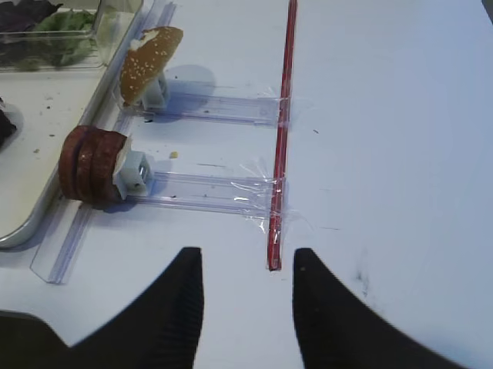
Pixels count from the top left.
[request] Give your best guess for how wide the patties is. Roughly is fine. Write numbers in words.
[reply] four centimetres
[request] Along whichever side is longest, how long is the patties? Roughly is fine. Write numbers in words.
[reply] six centimetres
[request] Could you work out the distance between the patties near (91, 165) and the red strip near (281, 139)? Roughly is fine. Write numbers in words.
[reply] eighteen centimetres
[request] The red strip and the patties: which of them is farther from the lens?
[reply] the red strip
